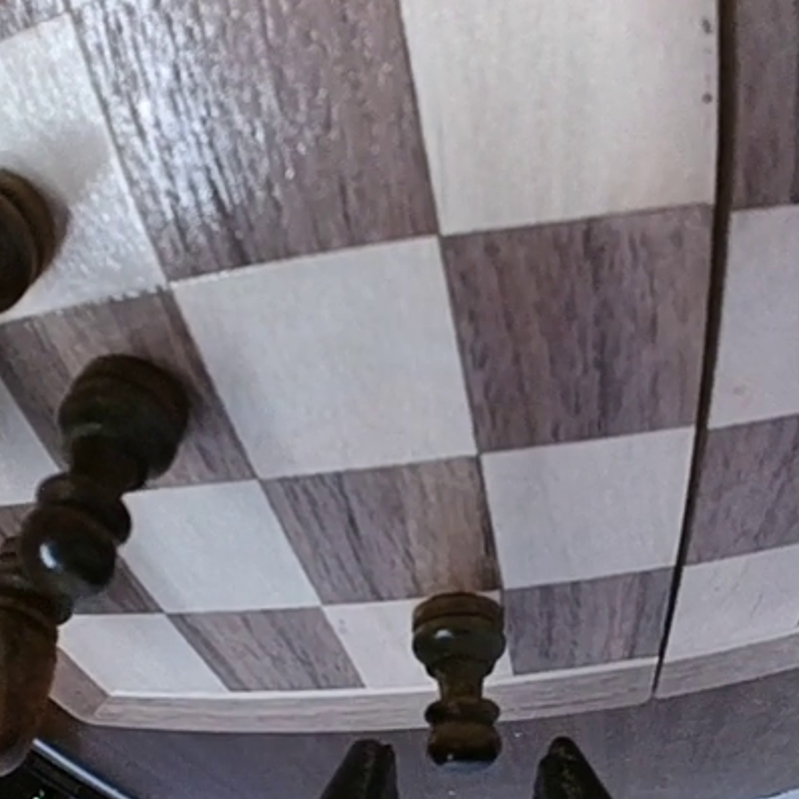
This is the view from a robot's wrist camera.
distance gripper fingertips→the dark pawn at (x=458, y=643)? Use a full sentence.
The gap from the gripper tips to the dark pawn at (x=458, y=643) is around 0.020 m.
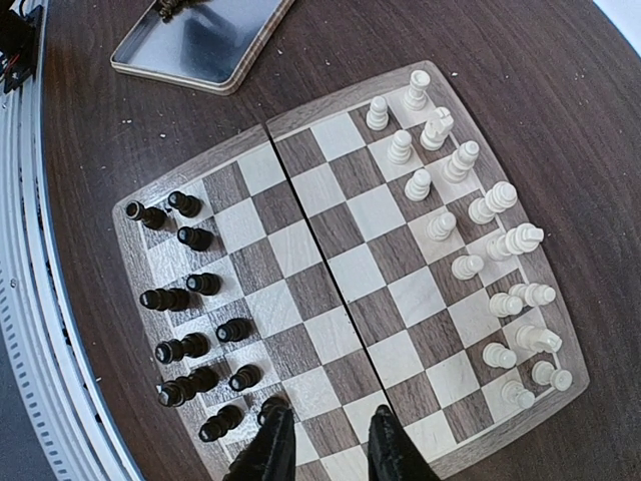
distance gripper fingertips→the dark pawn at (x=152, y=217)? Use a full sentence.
The gap from the gripper tips to the dark pawn at (x=152, y=217) is around 0.195 m.
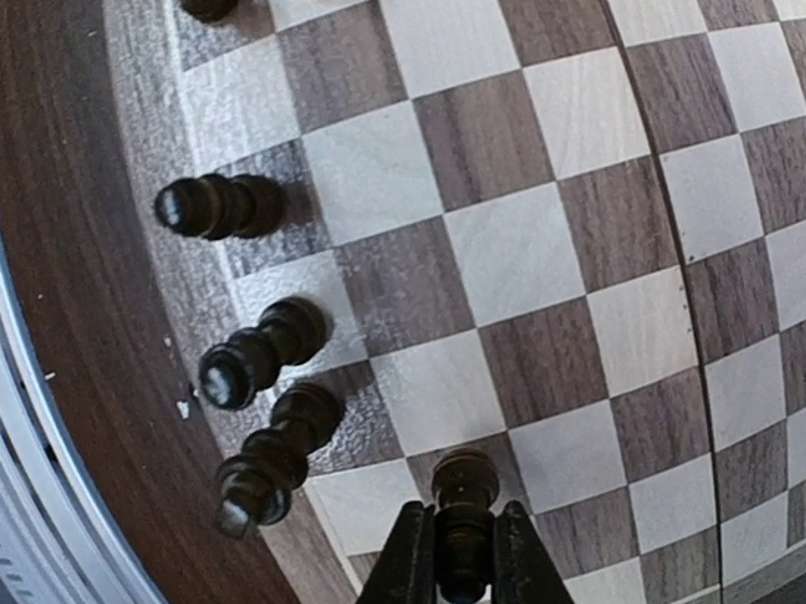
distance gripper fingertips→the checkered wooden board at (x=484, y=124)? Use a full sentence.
The gap from the gripper tips to the checkered wooden board at (x=484, y=124) is around 0.093 m.
